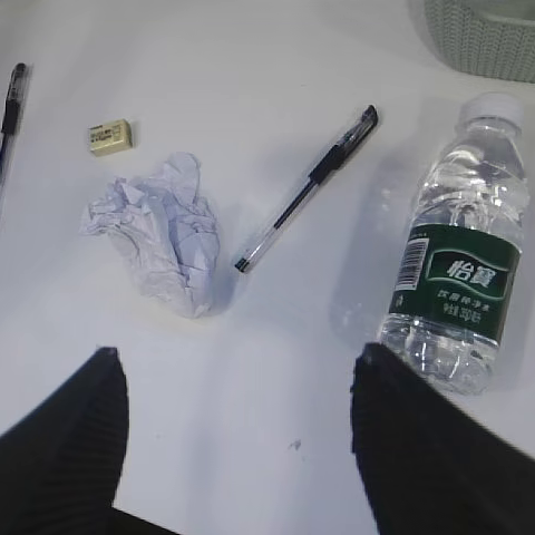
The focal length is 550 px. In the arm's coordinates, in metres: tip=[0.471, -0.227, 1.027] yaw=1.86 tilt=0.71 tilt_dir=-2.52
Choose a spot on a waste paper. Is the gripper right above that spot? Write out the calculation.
Waste paper: pixel (161, 234)
Spot straight below the gripper: (334, 372)
Error right in the picture ≈ -0.099 m
Error up in the picture ≈ 0.087 m
Picture right, in the arm's axes = (cos(yaw), sin(yaw)) = (cos(1.86), sin(1.86)) = (-0.285, 0.958)
Picture up, in the arm's axes = (-sin(yaw), cos(yaw)) = (-0.958, -0.285)
Move = error right × picture right + error up × picture up = -0.099 × (-0.285, 0.958) + 0.087 × (-0.958, -0.285) = (-0.055, -0.120) m
New position = tip + move = (0.471, -0.227) + (-0.055, -0.120) = (0.416, -0.347) m
Length of the move = √((-0.055)² + (-0.120)²) = 0.132 m
Lined up (within 0.02 m)? 0.132 ≥ 0.02, so no
